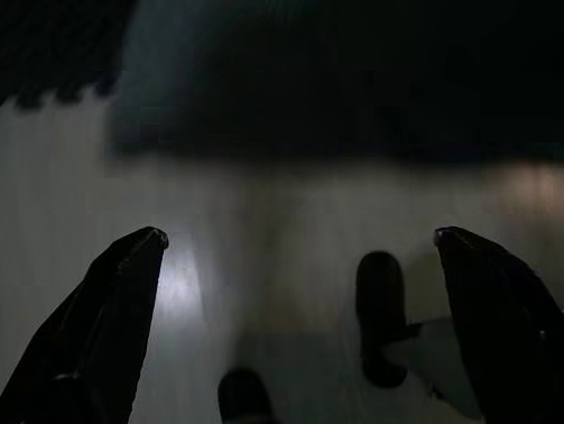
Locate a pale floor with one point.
(40, 185)
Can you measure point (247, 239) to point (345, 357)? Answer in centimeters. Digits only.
20.8
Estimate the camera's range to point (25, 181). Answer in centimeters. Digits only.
64.0
